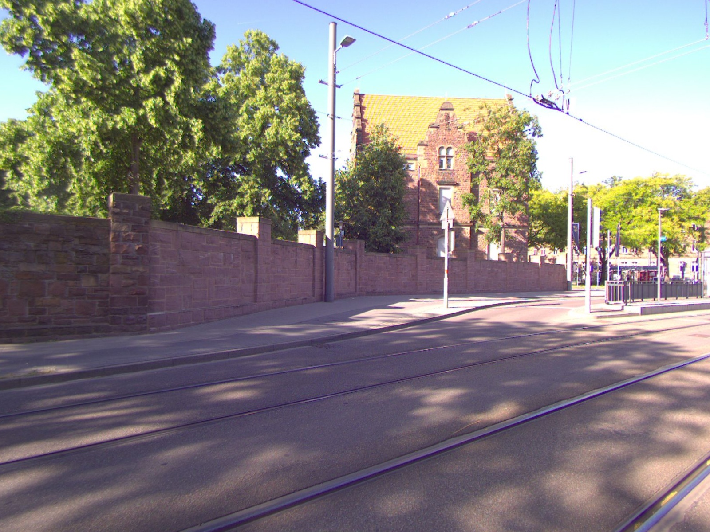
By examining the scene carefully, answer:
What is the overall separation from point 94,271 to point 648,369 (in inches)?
392

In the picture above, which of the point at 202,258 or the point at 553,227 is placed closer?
the point at 202,258

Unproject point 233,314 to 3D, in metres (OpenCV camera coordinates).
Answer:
(-3.21, 1.23, 11.40)

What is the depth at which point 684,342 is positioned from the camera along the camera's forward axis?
9776 mm

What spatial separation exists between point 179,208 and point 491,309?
27.4 metres

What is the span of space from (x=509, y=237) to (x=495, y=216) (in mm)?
3197

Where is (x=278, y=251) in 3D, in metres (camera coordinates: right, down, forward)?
(-2.53, -0.46, 14.18)

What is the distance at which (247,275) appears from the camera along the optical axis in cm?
1250

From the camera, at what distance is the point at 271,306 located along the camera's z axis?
13405 mm

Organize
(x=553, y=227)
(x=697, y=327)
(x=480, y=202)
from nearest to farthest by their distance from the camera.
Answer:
(x=697, y=327) → (x=480, y=202) → (x=553, y=227)

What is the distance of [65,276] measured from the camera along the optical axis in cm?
809

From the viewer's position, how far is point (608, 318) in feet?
48.6

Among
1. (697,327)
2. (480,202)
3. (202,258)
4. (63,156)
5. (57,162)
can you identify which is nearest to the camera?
(202,258)

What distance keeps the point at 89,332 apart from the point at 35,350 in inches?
56.4

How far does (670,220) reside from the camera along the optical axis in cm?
4837

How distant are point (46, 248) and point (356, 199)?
20056 mm

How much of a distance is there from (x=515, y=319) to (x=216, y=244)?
29.8ft

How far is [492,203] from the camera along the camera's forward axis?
126 feet

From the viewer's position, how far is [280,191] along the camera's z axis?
115ft

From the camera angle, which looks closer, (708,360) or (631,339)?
(708,360)

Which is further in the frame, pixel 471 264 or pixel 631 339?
pixel 471 264

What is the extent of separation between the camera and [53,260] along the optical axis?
8005 millimetres

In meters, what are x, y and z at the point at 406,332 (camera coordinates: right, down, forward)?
(1.23, 1.54, 10.60)
